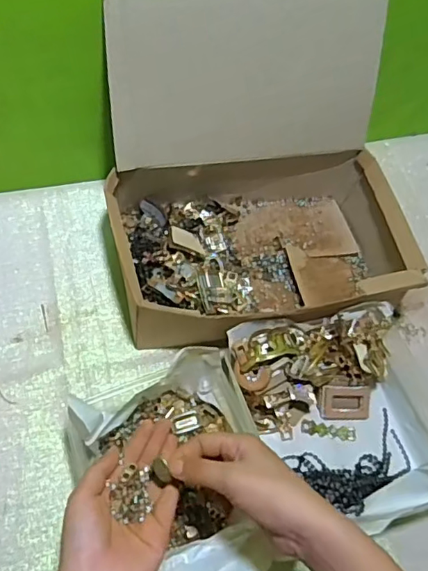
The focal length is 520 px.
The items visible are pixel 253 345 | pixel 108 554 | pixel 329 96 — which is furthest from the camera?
pixel 329 96

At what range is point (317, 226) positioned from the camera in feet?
2.377

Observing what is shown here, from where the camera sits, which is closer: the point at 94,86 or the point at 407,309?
the point at 94,86

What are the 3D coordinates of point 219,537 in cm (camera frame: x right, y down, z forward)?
(0.3, 21.3, 46.8)

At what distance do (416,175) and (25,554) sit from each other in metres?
0.697

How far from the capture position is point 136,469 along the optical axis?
0.437 meters

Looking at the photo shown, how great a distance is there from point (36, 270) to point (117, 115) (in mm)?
220

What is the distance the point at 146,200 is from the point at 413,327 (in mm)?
370

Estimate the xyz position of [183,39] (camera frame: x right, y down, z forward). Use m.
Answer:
(-0.034, -0.265, 0.545)

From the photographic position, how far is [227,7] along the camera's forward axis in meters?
0.536

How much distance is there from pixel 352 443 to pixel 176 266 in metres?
0.271

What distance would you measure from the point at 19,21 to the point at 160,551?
1.635 feet

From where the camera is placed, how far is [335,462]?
580 millimetres

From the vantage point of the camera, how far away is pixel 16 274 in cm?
63.8

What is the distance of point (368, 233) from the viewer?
2.257 ft

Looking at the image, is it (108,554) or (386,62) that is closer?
(108,554)

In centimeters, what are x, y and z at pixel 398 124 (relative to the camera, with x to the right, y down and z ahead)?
(27.7, -24.6, 79.8)

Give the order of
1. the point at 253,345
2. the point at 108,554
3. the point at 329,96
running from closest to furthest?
1. the point at 108,554
2. the point at 253,345
3. the point at 329,96

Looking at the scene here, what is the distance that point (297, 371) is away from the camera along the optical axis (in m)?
0.554

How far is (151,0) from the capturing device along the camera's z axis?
1.684ft

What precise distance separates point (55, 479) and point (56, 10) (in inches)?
18.71

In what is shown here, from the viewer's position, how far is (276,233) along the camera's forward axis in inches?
27.90
